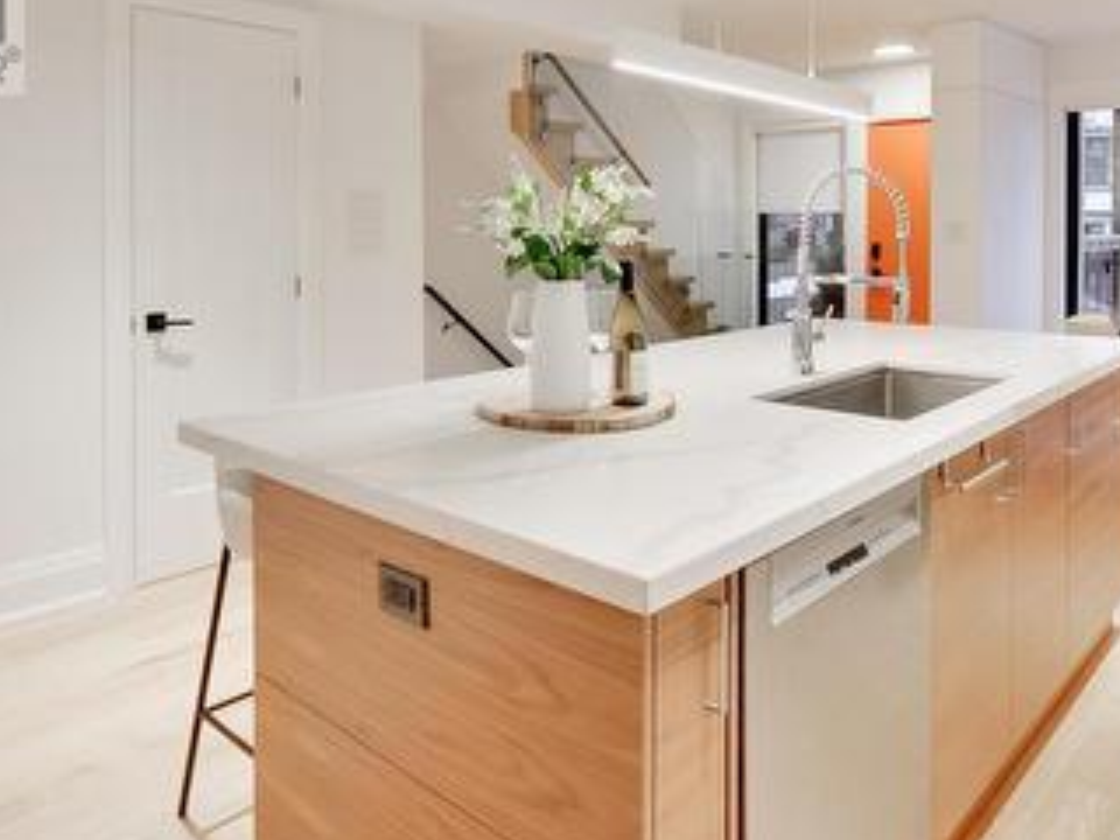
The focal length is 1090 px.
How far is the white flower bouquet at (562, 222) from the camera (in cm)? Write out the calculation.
Edge pixels: (480, 222), (643, 223)
Real span: about 29.0 cm
Span in the image = sqrt((643 - 480)^2 + (223 - 222)^2) = 163 px
Distance from the camera = focal length * real span / span in the image = 1090 * 29.0 / 163 = 193.9 cm
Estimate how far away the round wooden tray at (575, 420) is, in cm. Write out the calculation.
Edge pixels: (479, 418), (674, 412)
Real span: about 34.7 cm
Span in the image = sqrt((674 - 479)^2 + (418 - 412)^2) = 195 px
Distance from the camera = focal length * real span / span in the image = 1090 * 34.7 / 195 = 194.0 cm
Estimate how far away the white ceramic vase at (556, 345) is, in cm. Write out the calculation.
Edge pixels: (556, 280), (561, 412)
Real span: about 24.4 cm
Span in the image = sqrt((561 - 556)^2 + (412 - 280)^2) = 132 px
Distance from the camera = focal length * real span / span in the image = 1090 * 24.4 / 132 = 201.5 cm
